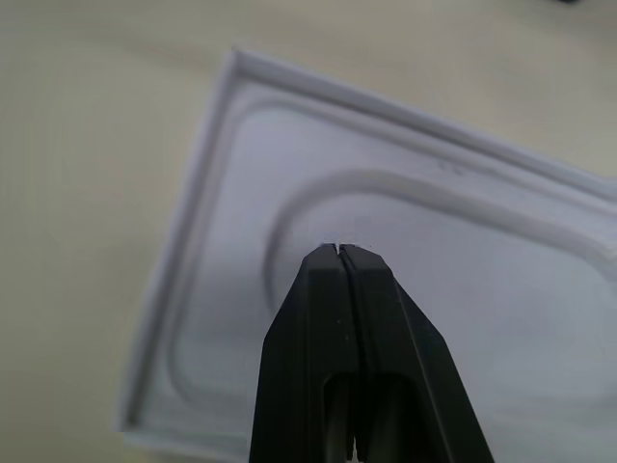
Give me the depth of the surface at (211, 390). (Unit: inches) -> 3.5 inches.
Give me the depth of the surface at (396, 139). (Unit: inches) -> 5.1 inches.
Give me the depth of the surface at (424, 336). (Unit: inches) -> 2.5 inches.
Give me the depth of the surface at (460, 140). (Unit: inches) -> 5.3 inches.
Give me the depth of the surface at (271, 296). (Unit: inches) -> 3.9 inches.
